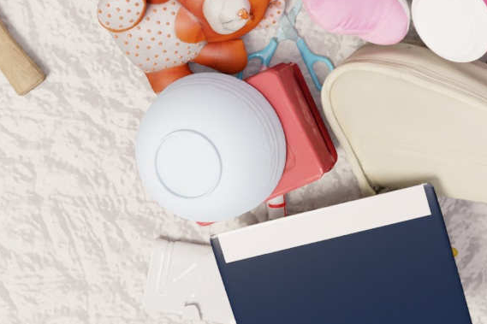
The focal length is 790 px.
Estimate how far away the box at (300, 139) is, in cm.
82.2
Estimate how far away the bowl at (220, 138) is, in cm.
74.9
